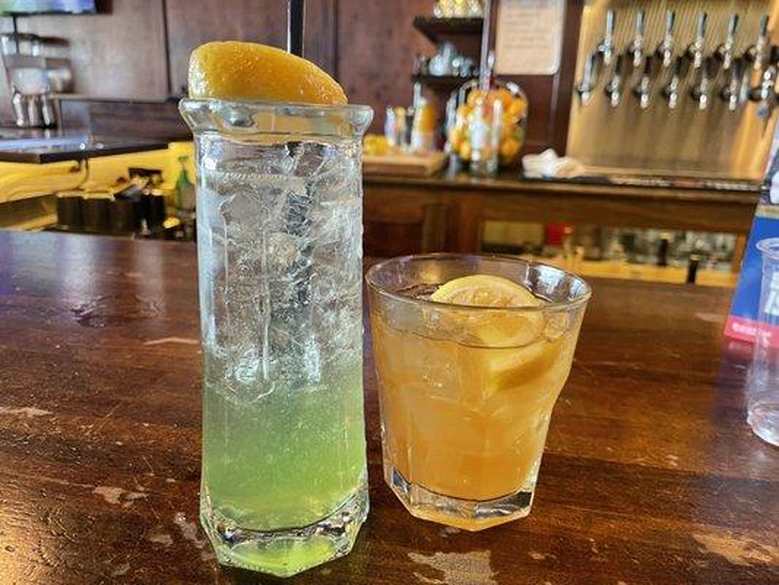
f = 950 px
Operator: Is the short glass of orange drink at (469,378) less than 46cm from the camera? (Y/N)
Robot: Y
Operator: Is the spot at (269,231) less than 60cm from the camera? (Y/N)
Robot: Y
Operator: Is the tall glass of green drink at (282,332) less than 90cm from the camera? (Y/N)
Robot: Y
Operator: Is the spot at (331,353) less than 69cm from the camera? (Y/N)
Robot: Y
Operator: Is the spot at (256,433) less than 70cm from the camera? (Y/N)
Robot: Y
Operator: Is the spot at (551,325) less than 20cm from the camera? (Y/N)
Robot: N
